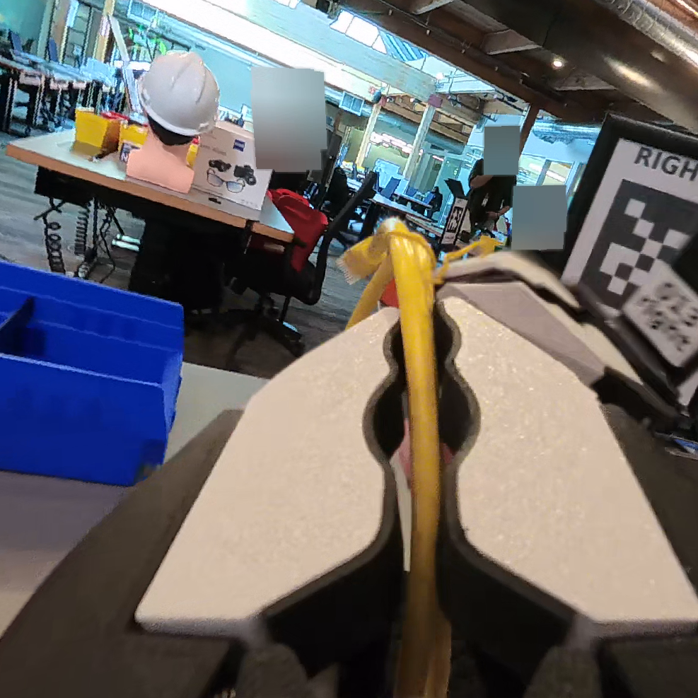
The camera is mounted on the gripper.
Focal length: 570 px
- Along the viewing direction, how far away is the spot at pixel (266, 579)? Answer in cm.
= 6.9
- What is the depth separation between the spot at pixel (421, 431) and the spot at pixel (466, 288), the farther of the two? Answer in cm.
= 4.1
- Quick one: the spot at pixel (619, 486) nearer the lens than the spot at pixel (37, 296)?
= Yep.
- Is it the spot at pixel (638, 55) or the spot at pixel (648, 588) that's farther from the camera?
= spot at pixel (638, 55)
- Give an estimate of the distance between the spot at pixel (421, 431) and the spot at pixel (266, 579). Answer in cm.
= 4.9
